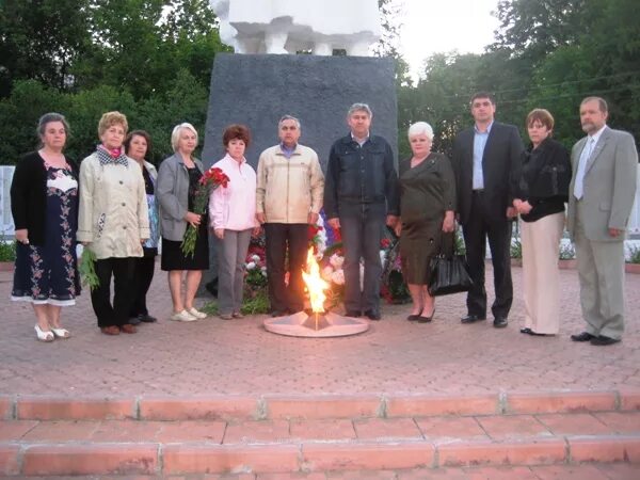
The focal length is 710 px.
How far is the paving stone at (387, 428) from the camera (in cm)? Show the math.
Edges: (355, 430), (418, 428)
Real span ≈ 33.7 cm
Apparent span = √((418 - 355)² + (430 - 428)²) = 63 px
Distance from the camera = focal length × real span / apparent span = 710 × 33.7 / 63 = 379.8 cm
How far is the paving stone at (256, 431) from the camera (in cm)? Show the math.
Edges: (224, 432), (289, 431)
Real span ≈ 33.9 cm
Apparent span = √((289 - 224)² + (432 - 431)²) = 65 px
Distance from the camera = focal length × real span / apparent span = 710 × 33.9 / 65 = 370.3 cm
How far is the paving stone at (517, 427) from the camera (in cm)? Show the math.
Edges: (476, 418), (549, 434)
Real span ≈ 40.1 cm
Apparent span = √((549 - 476)² + (434 - 418)²) = 75 px
Distance from the camera = focal length × real span / apparent span = 710 × 40.1 / 75 = 379.6 cm
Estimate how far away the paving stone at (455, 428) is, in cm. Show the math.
Edges: (419, 428), (481, 426)
Real span ≈ 32.7 cm
Apparent span = √((481 - 419)² + (428 - 426)²) = 62 px
Distance from the camera = focal length × real span / apparent span = 710 × 32.7 / 62 = 374.5 cm
